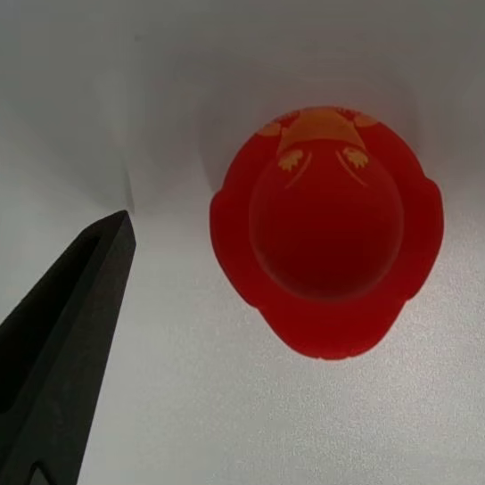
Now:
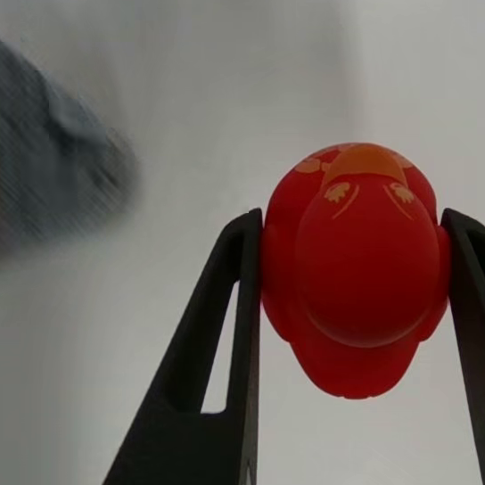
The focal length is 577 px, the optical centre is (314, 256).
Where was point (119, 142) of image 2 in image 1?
out of view
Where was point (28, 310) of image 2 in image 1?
out of view
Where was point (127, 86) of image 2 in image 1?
out of view
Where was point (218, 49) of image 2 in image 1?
out of view
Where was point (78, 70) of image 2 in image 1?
out of view
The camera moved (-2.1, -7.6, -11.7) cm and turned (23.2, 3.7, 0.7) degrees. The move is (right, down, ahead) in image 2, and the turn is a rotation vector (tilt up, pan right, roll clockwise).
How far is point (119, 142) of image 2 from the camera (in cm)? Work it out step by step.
Match in image 1: out of view, so can't triangulate
Estimated depth ≈ 23.6 cm
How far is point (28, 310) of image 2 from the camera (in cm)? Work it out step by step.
Match in image 1: out of view, so can't triangulate
Estimated depth ≈ 23.4 cm
